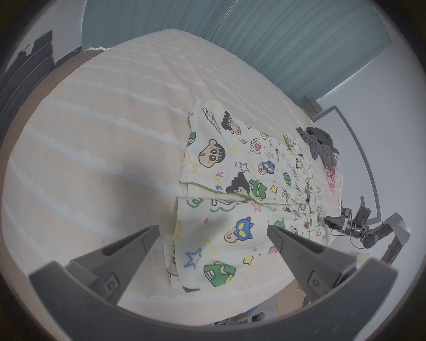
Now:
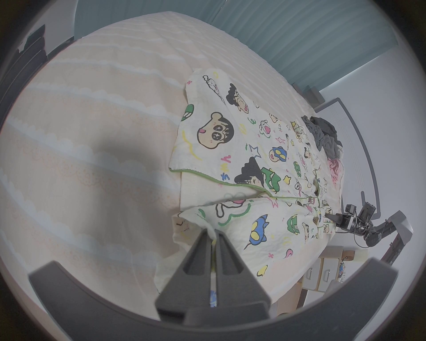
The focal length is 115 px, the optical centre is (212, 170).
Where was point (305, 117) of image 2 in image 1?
[300, 129]
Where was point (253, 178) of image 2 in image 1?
[240, 188]
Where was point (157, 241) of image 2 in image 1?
[170, 232]
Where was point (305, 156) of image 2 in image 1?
[297, 167]
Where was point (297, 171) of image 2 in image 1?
[287, 180]
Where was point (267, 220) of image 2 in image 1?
[251, 221]
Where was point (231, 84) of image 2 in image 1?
[225, 112]
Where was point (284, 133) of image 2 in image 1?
[274, 148]
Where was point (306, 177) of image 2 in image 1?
[297, 185]
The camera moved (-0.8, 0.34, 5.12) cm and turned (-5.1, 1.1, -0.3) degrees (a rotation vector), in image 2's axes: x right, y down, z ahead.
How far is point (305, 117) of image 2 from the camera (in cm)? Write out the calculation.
Same point in image 1: (300, 129)
Lens distortion: too large to triangulate
Depth ≈ 53.5 cm
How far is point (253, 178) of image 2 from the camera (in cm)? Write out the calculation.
Same point in image 1: (240, 188)
Lens distortion: small
Without the rotation = (240, 188) rotated by (5.1, -1.1, 0.3) degrees = (237, 178)
Parallax in x = 237 − 253 = -16 px
Pixels from centre = 237 − 212 = 25 px
Depth = (focal length × move right − pixels from centre × move ahead) ÷ parallax = (115 × (-0.8) − 25 × 5.12) ÷ (-16) = (-92 − 128) ÷ (-16) = -220 ÷ (-16) = 13.8 cm
